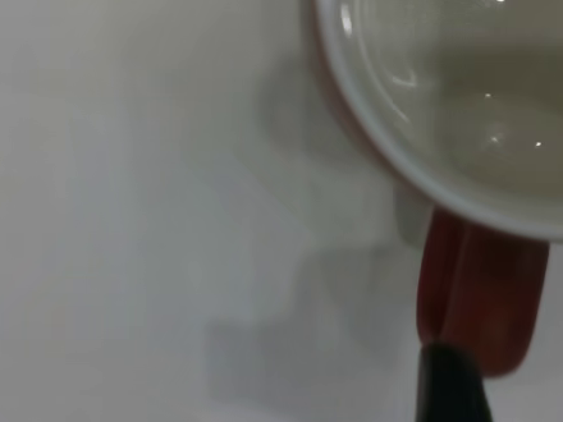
Question: What's the depth of the red cup at [516, 72] in this frame? Write numbers in words.
Answer: eight inches

Question: Check whether the distance from the camera to the point at [141, 85] exceeds 5 inches. Yes or no?
Answer: yes

Question: Does the point at [421, 239] fall at a range of less than 17 inches from the camera? Yes or no?
Answer: yes

Question: Tell me the distance from the viewpoint to the point at [307, 101]. Write numbers in words.
Answer: nine inches

Question: Judge whether the point at [232, 290] lies more than 20 inches away from the camera. Yes or no?
Answer: no

Question: Need depth of the point at [132, 321] from the camera. Write numbers in words.
Answer: nine inches

